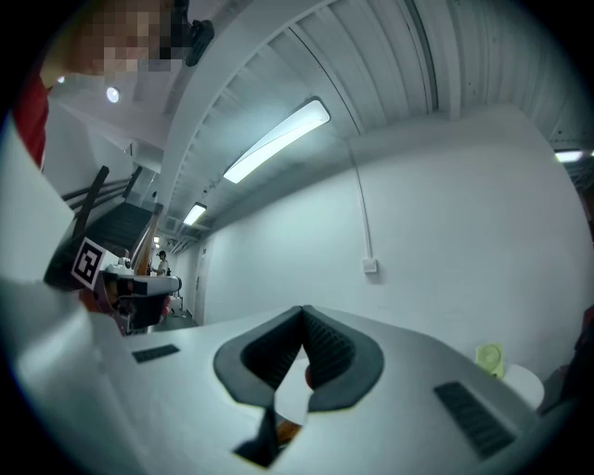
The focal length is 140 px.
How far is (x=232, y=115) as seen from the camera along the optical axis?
101.7cm

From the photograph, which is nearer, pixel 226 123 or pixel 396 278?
pixel 396 278

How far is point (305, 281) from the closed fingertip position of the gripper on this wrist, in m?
1.068

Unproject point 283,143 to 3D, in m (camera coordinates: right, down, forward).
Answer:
(-0.136, -0.726, 0.982)

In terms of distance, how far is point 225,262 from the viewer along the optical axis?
2112mm

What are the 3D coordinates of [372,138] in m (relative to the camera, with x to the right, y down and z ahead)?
(0.689, -0.926, 1.095)

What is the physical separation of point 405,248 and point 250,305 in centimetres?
161.2

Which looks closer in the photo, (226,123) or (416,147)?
(416,147)

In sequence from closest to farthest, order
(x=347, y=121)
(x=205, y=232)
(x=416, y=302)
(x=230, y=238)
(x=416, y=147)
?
(x=416, y=302)
(x=416, y=147)
(x=347, y=121)
(x=230, y=238)
(x=205, y=232)

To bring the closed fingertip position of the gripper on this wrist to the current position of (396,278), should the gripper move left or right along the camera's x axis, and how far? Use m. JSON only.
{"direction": "right", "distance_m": 0.588}

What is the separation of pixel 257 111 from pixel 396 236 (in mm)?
1558

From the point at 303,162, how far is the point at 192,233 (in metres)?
3.772

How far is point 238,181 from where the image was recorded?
4.641ft

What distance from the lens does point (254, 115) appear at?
1050 mm

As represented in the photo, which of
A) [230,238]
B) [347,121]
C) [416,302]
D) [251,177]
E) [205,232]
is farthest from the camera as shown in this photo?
[205,232]

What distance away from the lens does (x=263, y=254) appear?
156.7 cm

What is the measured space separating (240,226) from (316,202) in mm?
1393

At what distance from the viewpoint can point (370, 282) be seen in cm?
81.7

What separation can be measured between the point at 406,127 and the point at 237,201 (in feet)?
8.942

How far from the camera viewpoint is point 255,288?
148.5 centimetres

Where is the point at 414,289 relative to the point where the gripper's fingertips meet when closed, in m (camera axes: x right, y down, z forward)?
(0.664, 0.265, 0.537)

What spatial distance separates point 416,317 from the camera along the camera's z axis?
1.925ft

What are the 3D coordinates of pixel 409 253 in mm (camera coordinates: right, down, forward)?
(662, 114, 718)

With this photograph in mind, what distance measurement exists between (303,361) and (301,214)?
1.195 m

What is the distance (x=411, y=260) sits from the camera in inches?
27.61

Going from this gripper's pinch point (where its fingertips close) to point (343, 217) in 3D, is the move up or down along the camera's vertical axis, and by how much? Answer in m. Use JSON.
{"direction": "up", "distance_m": 0.192}

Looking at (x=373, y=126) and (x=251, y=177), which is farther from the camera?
(x=251, y=177)
